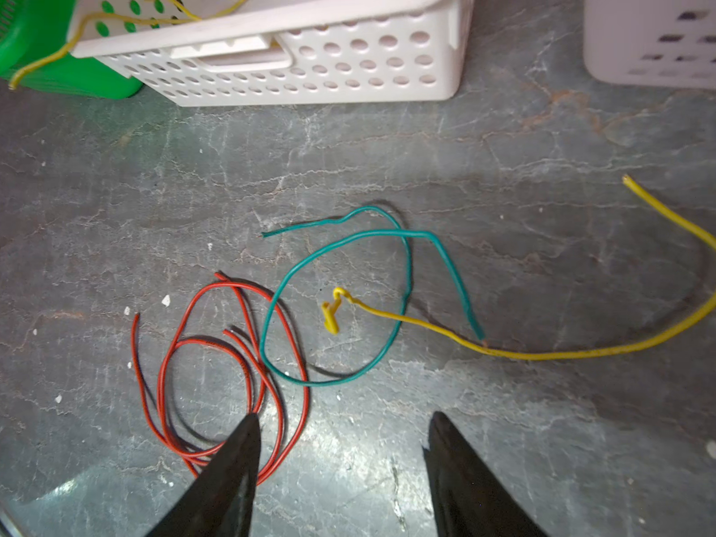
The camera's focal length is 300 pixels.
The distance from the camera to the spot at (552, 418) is 6 inches.
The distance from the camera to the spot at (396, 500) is 7 inches.
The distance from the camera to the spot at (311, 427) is 7 inches.
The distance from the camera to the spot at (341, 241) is 8 inches.
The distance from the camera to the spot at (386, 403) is 7 inches.
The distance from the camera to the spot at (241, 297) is 8 inches.
